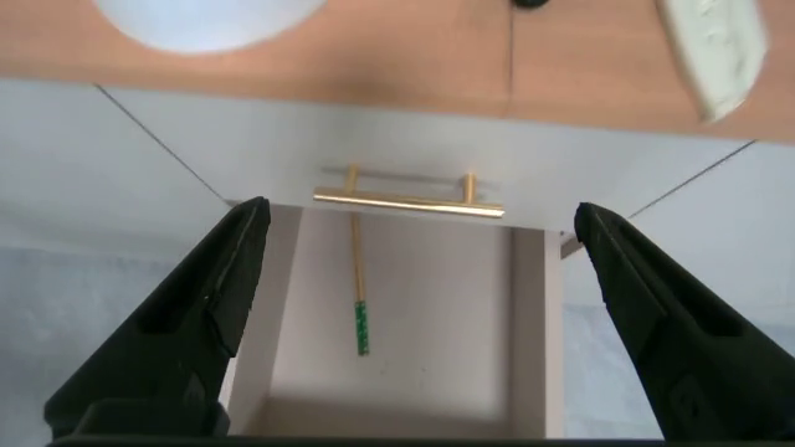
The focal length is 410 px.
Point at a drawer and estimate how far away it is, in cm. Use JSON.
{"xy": [266, 148], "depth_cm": 30.9}
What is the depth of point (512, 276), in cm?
56.1
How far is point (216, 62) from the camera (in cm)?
21.8
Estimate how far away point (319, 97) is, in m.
0.222
